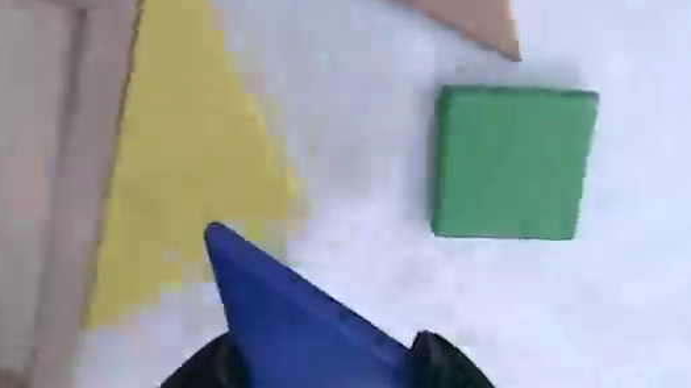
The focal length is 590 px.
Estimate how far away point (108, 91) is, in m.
0.143
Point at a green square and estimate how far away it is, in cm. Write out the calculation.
Pixel: (511, 144)
Opposite edges: (511, 238), (518, 88)
Span in pixels = √((518 - 511)² + (238 - 88)²) = 150 px
Physical span ≈ 3.7 cm
Depth = focal length × physical span / span in pixels = 590 × 3.7 / 150 = 14.6 cm
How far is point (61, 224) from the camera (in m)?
0.154
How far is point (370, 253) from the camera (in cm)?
15.8
